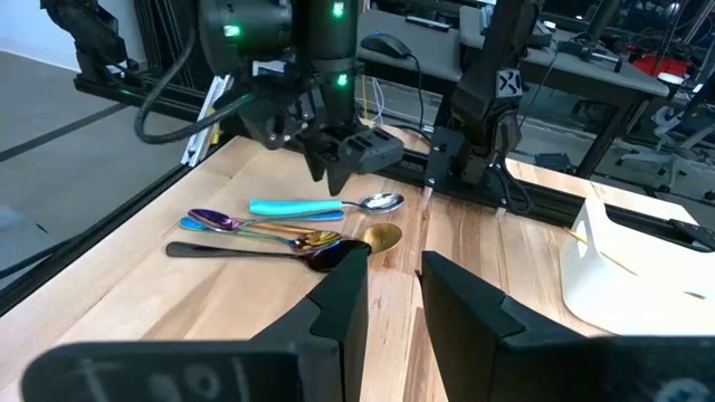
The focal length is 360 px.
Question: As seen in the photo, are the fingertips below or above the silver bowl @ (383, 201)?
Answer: In the photo, the fingertips are below the silver bowl @ (383, 201).

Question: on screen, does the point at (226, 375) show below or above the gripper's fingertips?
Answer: In the image, the point at (226, 375) is below the gripper's fingertips.

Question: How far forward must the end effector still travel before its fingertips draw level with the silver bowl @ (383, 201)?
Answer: 355 millimetres in the pointing direction.

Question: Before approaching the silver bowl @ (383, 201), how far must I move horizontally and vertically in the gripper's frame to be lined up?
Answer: Move 14 millimetres to the right and 114 millimetres down.

